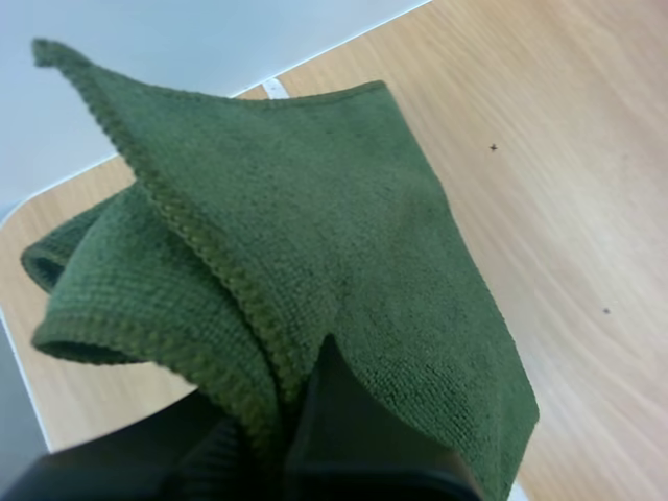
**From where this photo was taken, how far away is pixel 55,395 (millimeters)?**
240

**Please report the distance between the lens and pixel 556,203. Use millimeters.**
255

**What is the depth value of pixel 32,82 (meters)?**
0.19

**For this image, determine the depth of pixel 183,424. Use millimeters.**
69

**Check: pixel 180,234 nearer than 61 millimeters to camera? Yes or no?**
no

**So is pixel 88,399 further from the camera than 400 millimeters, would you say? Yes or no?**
no

